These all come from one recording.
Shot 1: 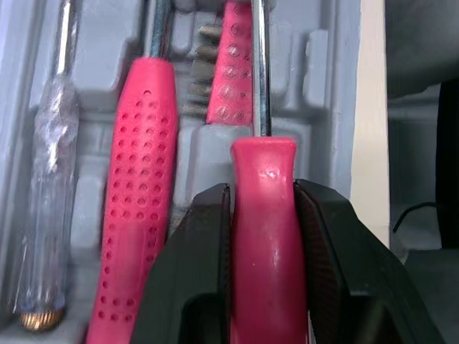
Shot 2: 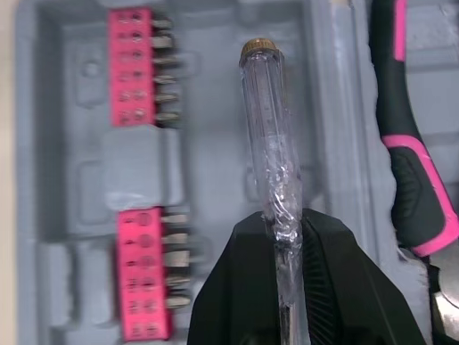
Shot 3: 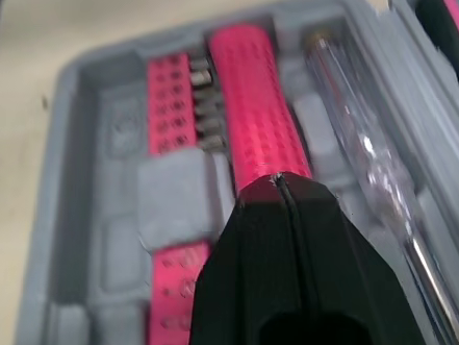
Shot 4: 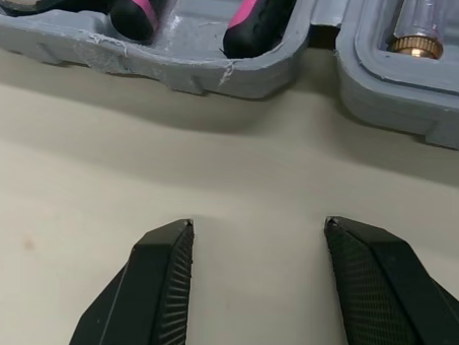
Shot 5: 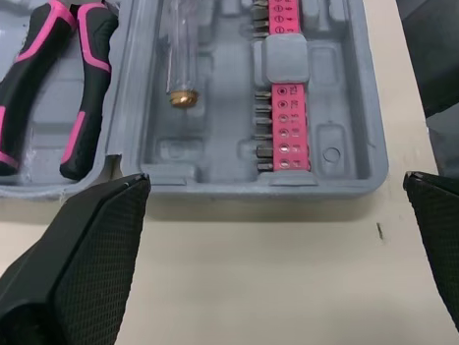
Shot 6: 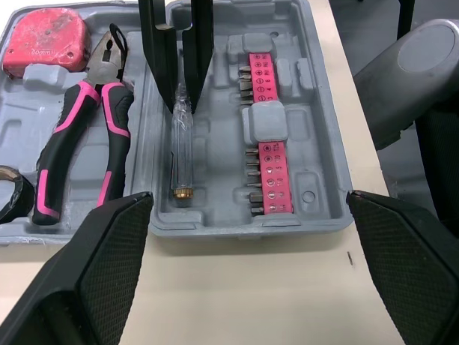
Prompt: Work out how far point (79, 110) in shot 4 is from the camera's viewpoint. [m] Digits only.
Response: 0.131

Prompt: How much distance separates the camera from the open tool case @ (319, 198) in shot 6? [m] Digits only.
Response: 0.171

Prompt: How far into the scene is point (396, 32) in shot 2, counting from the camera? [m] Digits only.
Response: 0.131

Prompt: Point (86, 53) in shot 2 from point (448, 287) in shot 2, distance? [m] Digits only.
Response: 0.171

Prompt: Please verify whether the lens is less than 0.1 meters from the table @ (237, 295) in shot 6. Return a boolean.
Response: false

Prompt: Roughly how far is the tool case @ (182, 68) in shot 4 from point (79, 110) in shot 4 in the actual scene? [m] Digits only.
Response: 0.046

